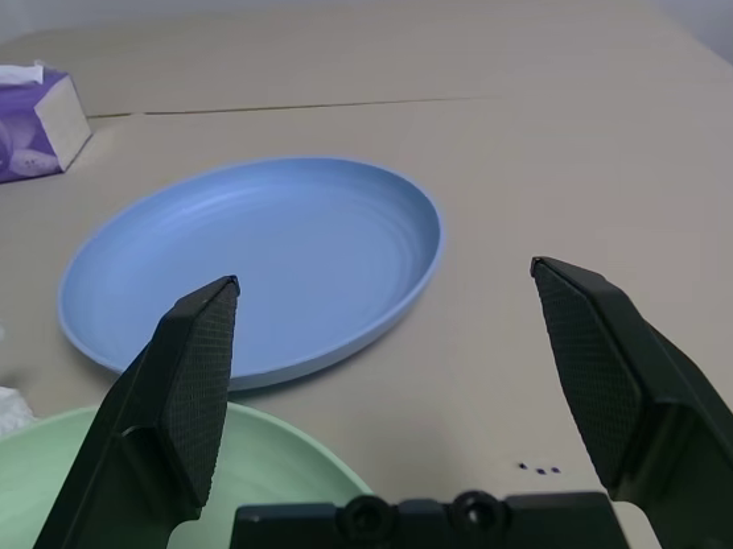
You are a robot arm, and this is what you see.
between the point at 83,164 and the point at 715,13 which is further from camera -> The point at 715,13.
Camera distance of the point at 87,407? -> Roughly 21.7 cm.
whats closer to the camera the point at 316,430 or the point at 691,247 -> The point at 316,430.
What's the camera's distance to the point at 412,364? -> Roughly 22.5 cm.
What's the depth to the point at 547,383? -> Roughly 21.1 cm.
